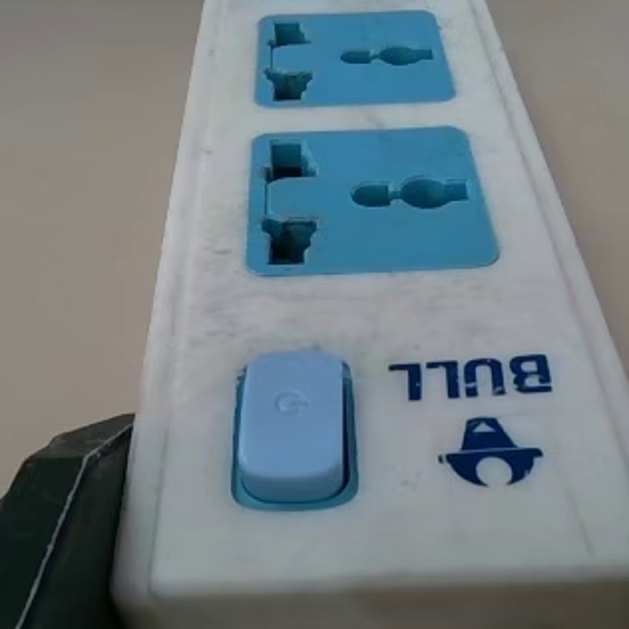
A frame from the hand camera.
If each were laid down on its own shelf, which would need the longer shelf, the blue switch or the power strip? The power strip
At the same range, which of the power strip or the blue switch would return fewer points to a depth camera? The blue switch
